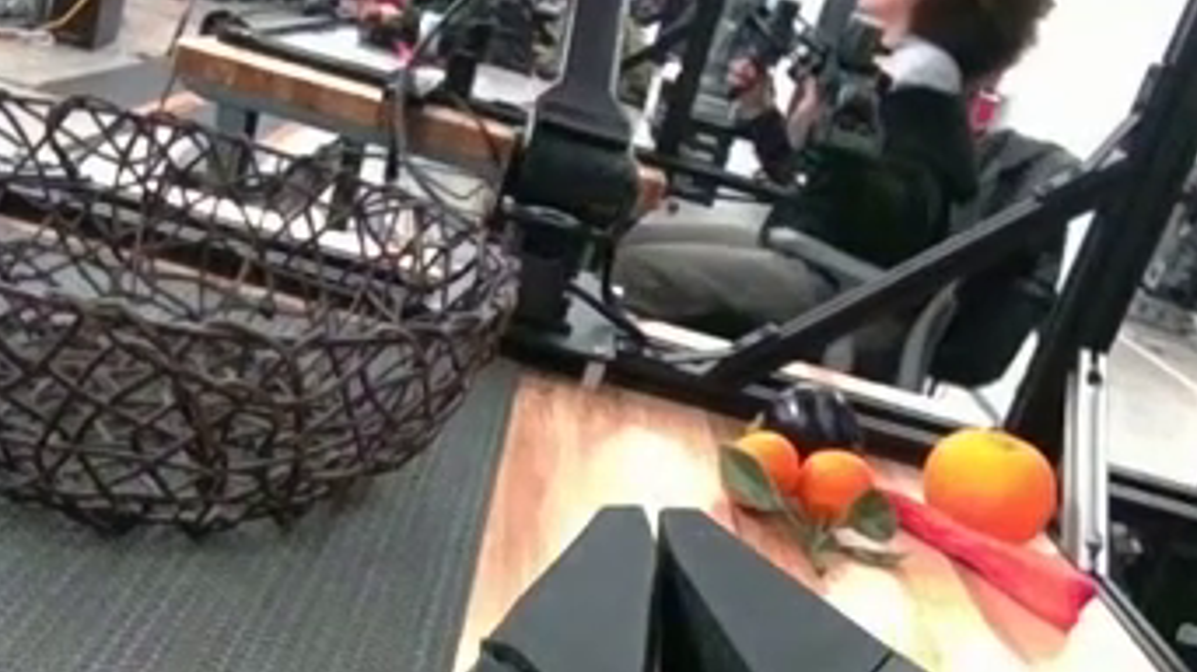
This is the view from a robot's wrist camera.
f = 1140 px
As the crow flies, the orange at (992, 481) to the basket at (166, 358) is 48 centimetres.
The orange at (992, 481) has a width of 8 centimetres.
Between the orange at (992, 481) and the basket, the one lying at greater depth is the orange.
